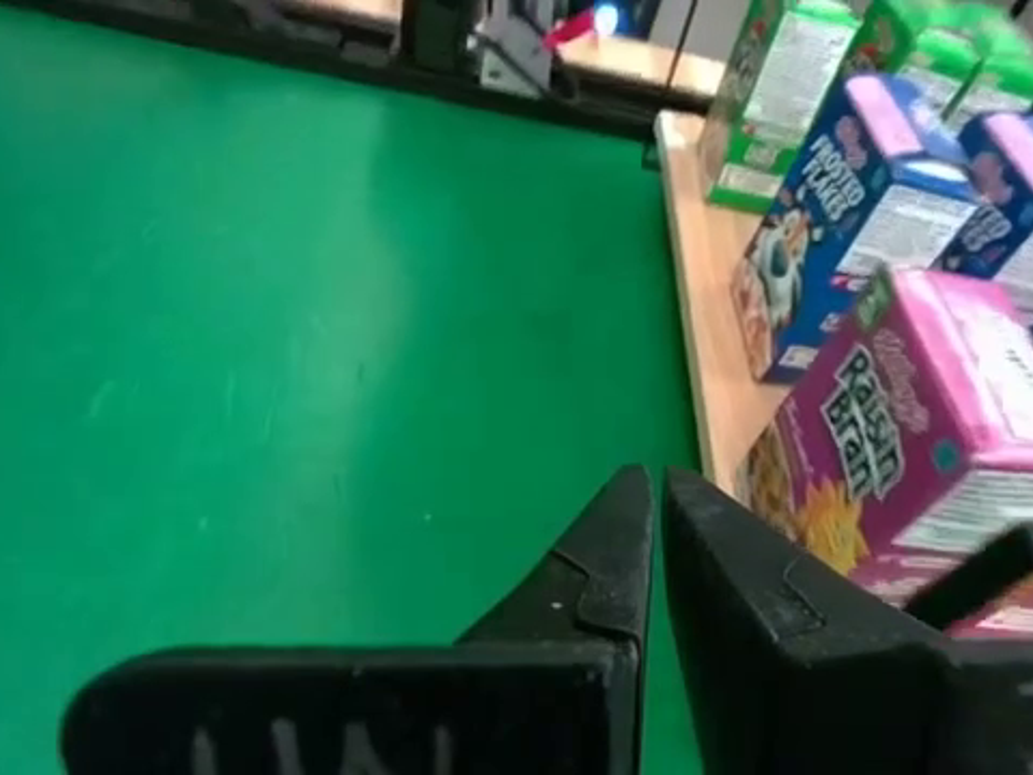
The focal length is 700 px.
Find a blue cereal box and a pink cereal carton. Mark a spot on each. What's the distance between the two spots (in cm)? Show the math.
Blue cereal box: pixel (876, 201), depth: about 25.5 cm
Pink cereal carton: pixel (924, 448), depth: about 18.1 cm
Difference across the image: about 8.5 cm
Depth difference = 25.5 - 18.1 = 7.4 cm
Distance = sqrt(difference across the image^2 + depth difference^2) = sqrt(8.5^2 + 7.4^2) = 11.3 cm
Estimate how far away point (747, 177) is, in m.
0.40
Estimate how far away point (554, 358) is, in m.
0.37
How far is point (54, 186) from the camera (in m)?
0.37
